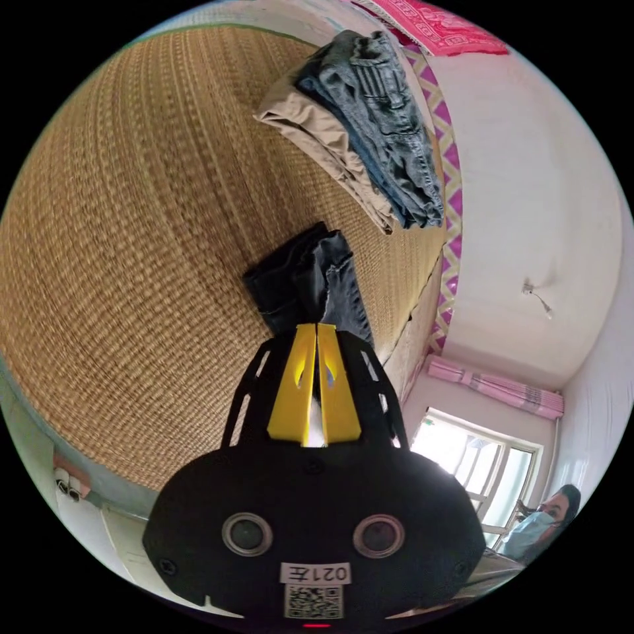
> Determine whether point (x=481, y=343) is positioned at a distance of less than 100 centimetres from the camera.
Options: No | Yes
No
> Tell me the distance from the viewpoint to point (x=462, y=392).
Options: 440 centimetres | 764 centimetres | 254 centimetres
254 centimetres
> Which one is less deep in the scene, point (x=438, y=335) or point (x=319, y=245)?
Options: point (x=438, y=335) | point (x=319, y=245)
point (x=319, y=245)
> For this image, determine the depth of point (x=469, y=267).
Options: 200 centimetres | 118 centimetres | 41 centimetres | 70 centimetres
200 centimetres
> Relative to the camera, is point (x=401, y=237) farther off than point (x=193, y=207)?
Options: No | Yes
Yes
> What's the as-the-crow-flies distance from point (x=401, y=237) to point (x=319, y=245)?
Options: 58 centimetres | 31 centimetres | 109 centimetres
58 centimetres
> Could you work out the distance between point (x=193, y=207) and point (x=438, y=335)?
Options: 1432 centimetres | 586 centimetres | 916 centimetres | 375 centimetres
375 centimetres
